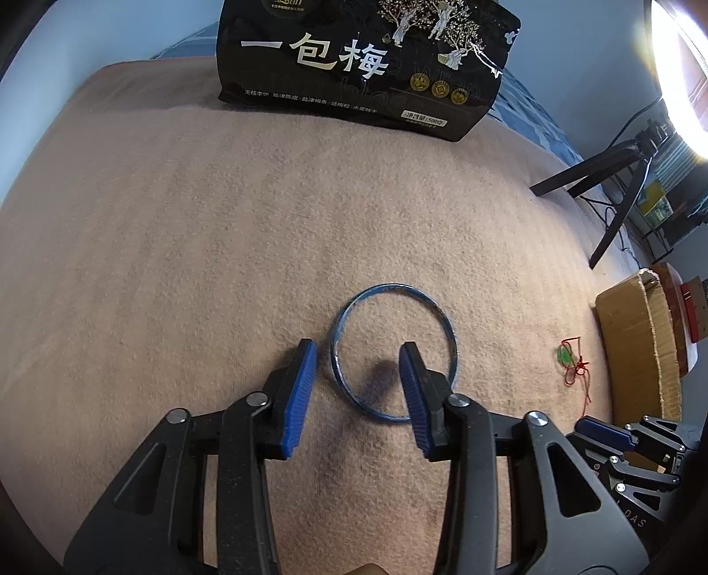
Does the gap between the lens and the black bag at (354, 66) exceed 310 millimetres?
No.
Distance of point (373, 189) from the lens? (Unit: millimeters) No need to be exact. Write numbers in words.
One hundred seventy-three millimetres.
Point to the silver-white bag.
Not in this picture.
